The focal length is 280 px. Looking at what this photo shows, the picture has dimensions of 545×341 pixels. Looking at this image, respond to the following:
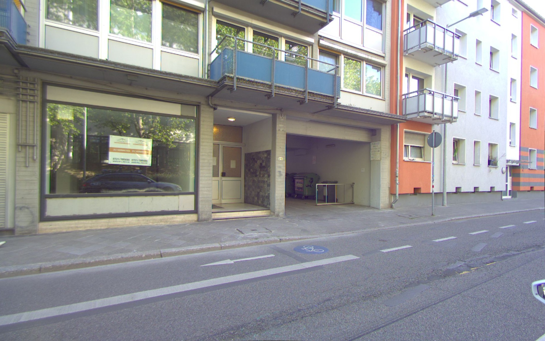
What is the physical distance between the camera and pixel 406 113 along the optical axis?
12.2m

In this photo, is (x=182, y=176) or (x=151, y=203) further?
(x=182, y=176)

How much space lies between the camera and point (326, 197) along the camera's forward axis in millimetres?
14308

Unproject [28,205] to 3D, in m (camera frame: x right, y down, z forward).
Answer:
(-5.49, 0.71, 6.23)

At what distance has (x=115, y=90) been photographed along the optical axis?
7.12 metres

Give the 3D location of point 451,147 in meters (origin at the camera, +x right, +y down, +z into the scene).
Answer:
(9.95, -1.35, 15.70)

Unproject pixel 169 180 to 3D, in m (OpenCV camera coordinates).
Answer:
(-4.45, 0.31, 11.85)

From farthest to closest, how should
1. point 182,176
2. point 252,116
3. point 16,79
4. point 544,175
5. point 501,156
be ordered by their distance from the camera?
point 544,175
point 501,156
point 252,116
point 182,176
point 16,79

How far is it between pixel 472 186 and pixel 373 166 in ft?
26.6

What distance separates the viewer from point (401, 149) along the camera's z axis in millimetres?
12530

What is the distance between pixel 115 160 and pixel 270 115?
16.1ft

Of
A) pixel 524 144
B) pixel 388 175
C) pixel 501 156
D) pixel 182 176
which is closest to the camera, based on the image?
pixel 182 176

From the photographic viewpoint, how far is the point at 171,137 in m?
11.6

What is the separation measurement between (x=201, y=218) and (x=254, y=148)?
3.59 meters

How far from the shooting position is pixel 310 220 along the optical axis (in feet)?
29.0

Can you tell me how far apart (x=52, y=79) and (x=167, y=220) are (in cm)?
421

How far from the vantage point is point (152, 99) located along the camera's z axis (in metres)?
7.60

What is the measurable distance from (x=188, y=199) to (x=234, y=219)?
146 cm

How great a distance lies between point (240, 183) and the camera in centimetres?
1148

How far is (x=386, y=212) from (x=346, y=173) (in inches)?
140

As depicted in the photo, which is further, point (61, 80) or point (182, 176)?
point (182, 176)

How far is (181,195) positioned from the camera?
8.00m

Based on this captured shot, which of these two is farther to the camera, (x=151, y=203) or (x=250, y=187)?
(x=250, y=187)
